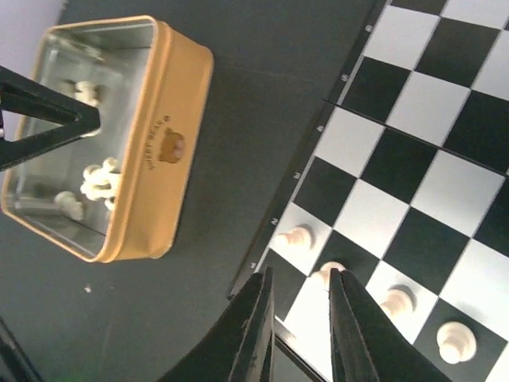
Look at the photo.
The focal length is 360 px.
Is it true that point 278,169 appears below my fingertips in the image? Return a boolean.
false

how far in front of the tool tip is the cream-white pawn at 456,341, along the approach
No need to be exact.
approximately 3 cm

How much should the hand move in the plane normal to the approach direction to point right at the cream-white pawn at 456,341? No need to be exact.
7 cm right; 6 cm down

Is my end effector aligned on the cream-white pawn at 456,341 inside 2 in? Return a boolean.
false

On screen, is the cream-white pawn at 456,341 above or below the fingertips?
below

